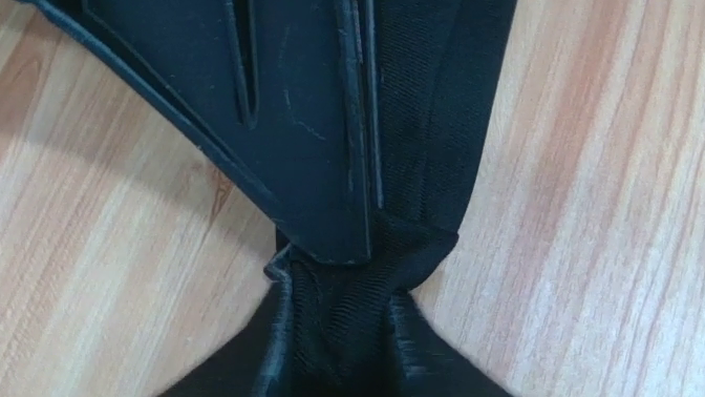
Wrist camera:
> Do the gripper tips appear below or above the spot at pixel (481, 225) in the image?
The gripper tips appear below the spot at pixel (481, 225) in the image.
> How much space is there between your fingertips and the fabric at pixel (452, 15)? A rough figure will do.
3in in a straight line.
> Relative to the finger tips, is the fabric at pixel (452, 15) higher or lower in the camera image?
The fabric at pixel (452, 15) is higher in the camera image.
